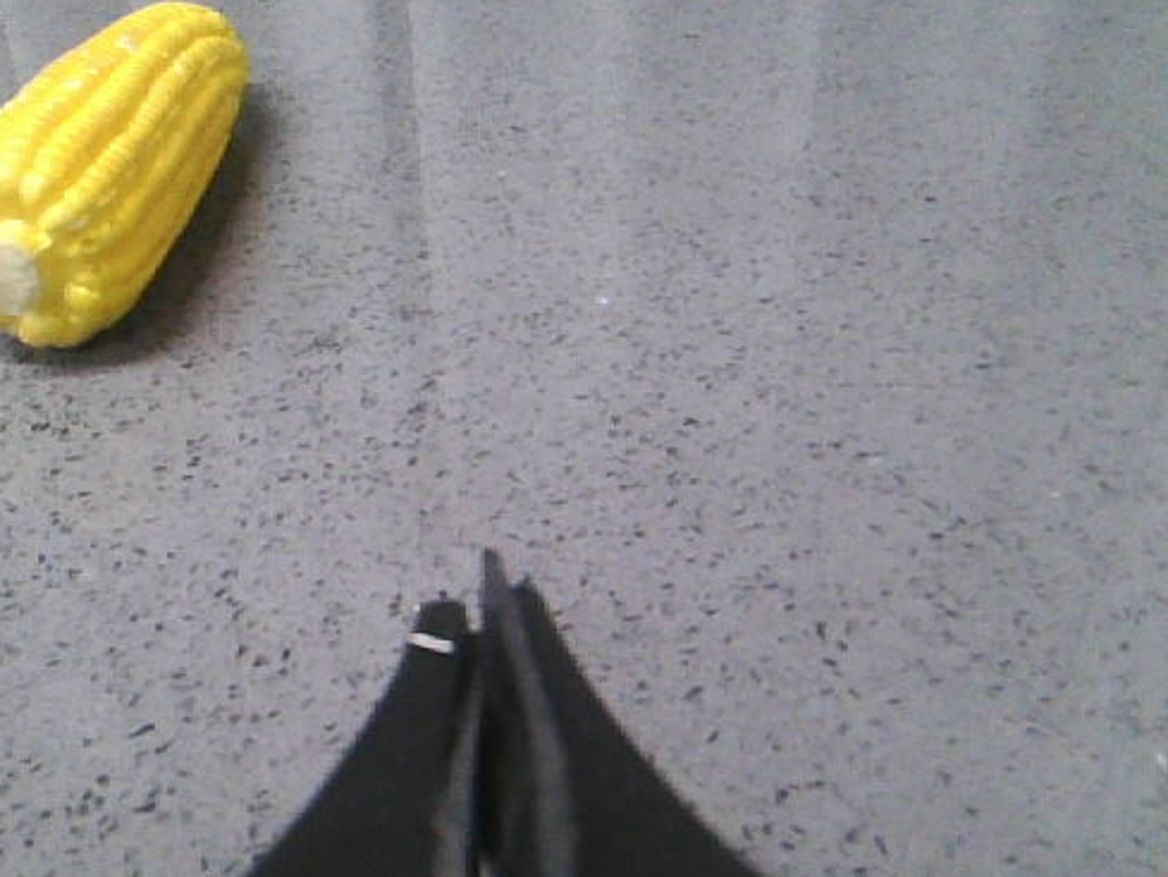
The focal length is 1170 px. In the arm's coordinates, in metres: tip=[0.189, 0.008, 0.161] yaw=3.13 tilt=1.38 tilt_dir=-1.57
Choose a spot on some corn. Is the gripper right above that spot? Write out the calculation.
Corn: pixel (56, 206)
Going straight down, the gripper lands: below the picture
Gap right in the picture ≈ -0.090 m
Gap up in the picture ≈ 0.145 m
Picture right, in the arm's axes = (cos(yaw), sin(yaw)) = (cos(3.13), sin(3.13)) = (-1.000, 0.012)
Picture up, in the arm's axes = (-sin(yaw), cos(yaw)) = (-0.012, -1.000)
Move = gap right × picture right + gap up × picture up = -0.090 × (-1.000, 0.012) + 0.145 × (-0.012, -1.000) = (0.088, -0.146) m
Goal = tip + move = (0.189, 0.008) + (0.088, -0.146) = (0.277, -0.138) m
Distance to move = √(0.088² + (-0.146)²) = 0.170 m
Lined up (within 0.02 m)? 0.170 ≥ 0.02, so no
